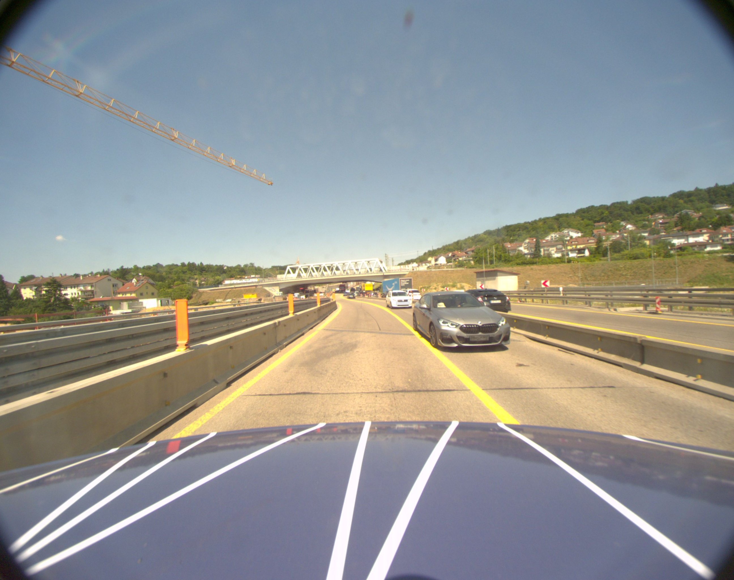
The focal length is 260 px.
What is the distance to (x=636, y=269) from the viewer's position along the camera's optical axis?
71.6 m

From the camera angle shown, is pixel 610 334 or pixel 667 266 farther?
pixel 667 266

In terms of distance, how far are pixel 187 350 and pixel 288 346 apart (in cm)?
273

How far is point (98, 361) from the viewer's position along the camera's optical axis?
3.55 metres

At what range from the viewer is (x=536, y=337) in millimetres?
6986

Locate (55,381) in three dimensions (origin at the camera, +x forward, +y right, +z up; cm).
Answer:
(307, -373, -106)

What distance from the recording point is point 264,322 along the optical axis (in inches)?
351

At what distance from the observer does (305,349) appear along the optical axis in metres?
7.63

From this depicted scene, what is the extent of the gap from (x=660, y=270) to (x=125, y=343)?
342ft

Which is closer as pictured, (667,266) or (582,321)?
(582,321)

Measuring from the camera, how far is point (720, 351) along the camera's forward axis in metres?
6.03

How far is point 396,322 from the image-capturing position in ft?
44.0

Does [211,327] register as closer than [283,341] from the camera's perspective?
Yes

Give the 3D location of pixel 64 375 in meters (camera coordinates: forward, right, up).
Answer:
(3.17, -3.73, -1.01)

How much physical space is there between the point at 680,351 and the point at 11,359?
466 inches

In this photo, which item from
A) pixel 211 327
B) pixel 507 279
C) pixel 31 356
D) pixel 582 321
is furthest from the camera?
pixel 507 279

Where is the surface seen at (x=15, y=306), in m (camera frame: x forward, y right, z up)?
(75.88, -103.78, -3.82)

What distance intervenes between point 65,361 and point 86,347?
0.23 meters

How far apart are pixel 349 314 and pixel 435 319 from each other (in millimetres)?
11317

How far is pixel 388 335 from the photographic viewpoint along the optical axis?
379 inches

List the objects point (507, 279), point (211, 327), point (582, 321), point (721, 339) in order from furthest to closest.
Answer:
1. point (507, 279)
2. point (582, 321)
3. point (721, 339)
4. point (211, 327)

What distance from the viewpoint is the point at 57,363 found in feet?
10.4

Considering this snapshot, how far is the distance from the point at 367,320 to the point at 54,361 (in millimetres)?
11637
